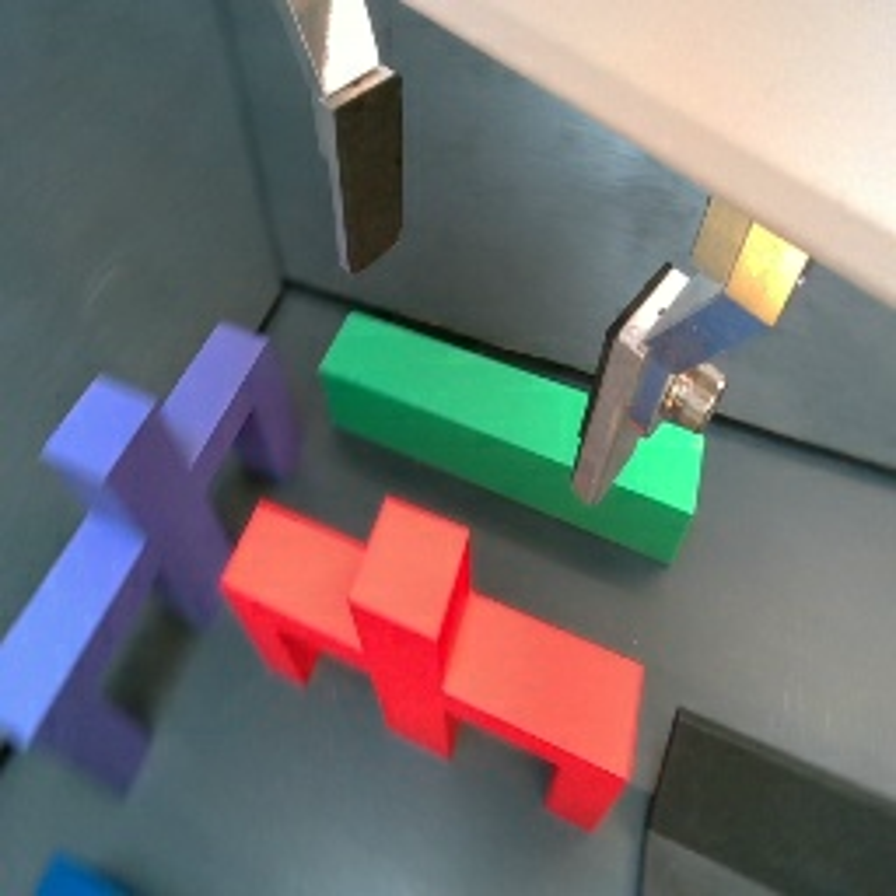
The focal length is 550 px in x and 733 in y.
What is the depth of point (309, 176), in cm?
37.3
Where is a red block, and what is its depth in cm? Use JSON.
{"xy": [411, 586], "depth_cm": 17.0}
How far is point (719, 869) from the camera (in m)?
0.211
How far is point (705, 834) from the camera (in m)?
0.212
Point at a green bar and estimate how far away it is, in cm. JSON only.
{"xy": [498, 428], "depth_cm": 27.7}
